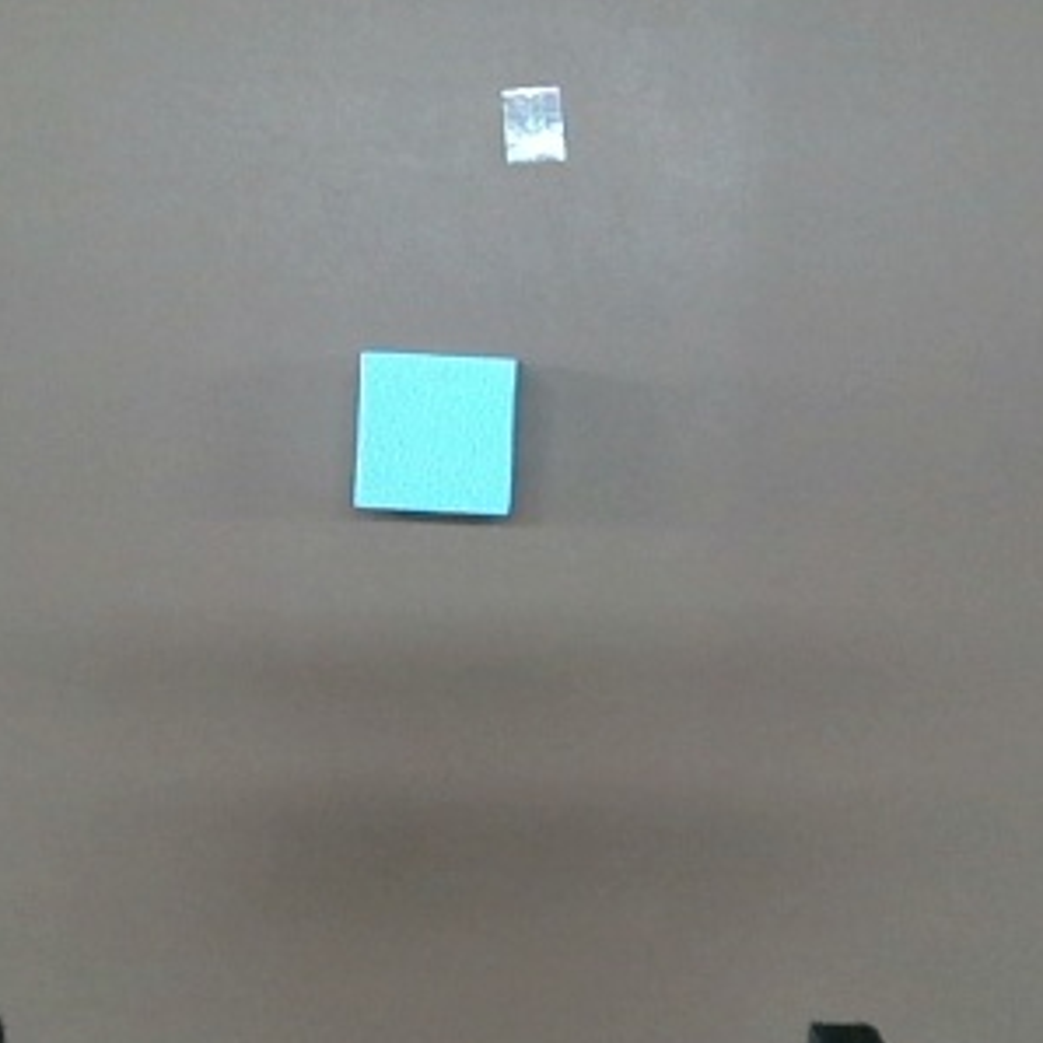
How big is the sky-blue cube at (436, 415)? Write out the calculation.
Actual span ≈ 6.2 cm
Endpoints: (432, 514), (440, 353)
Apparent span = √((440 − 432)² + (514 − 353)²) = 161 px
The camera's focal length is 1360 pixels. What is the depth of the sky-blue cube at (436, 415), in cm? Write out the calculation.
Depth = focal length × actual span / apparent span = 1360 × 6.2 / 161 = 52.4 cm
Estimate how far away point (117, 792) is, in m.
0.604
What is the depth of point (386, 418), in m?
0.524
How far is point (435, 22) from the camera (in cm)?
55.4
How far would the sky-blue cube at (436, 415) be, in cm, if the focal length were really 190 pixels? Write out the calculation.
Depth = focal length × actual span / apparent span = 190 × 6.2 / 161 = 7.3 cm
